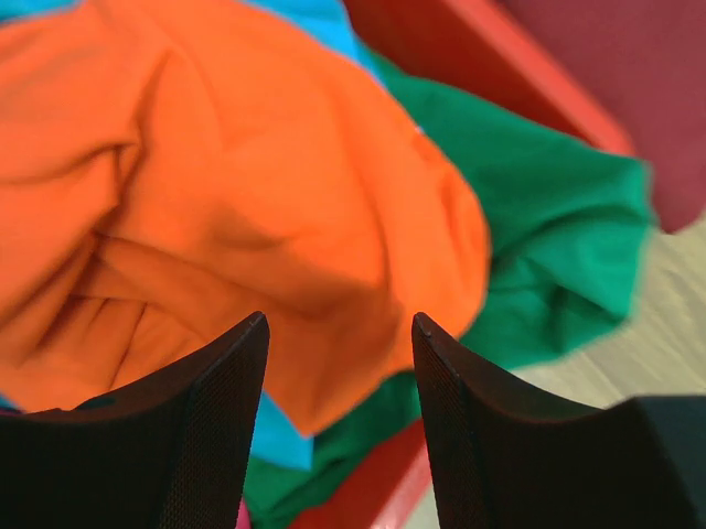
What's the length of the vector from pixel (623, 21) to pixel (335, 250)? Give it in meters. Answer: 0.20
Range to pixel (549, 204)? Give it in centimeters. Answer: 16
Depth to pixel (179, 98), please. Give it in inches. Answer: 6
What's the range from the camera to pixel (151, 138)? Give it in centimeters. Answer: 15
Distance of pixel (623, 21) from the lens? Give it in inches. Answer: 9
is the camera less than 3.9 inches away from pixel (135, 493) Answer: yes
